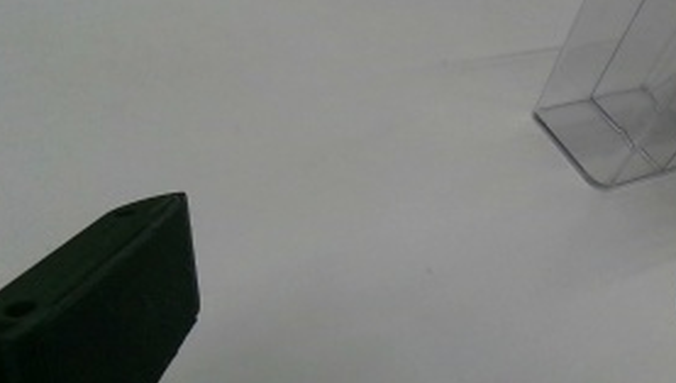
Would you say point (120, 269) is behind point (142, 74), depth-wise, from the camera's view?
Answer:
No
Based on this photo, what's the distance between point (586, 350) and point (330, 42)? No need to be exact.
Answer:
20 centimetres
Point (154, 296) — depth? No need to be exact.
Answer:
8 centimetres
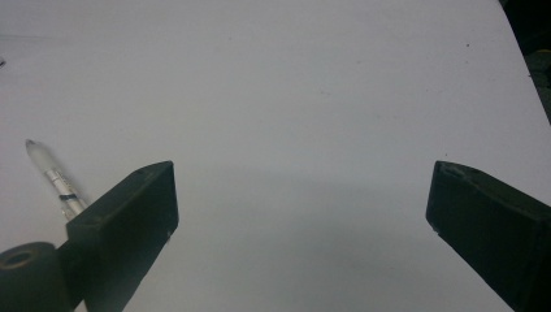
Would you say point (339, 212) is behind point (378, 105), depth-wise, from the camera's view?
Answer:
No
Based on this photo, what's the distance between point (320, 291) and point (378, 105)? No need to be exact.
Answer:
15 centimetres
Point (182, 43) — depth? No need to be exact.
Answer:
31 centimetres
